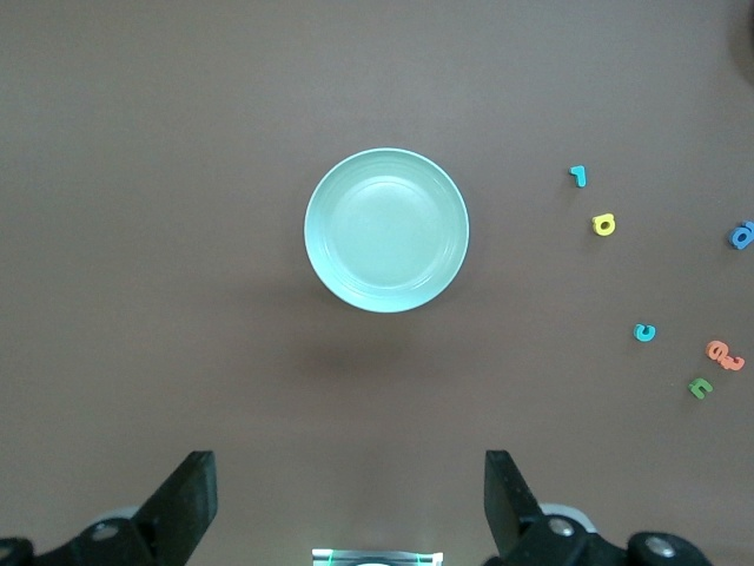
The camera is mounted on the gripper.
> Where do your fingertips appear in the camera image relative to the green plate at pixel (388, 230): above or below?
below
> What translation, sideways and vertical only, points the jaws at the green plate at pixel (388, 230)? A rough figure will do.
right: 19 mm / up: 98 mm
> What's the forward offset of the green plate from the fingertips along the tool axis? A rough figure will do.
414 mm
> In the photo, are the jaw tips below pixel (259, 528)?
no
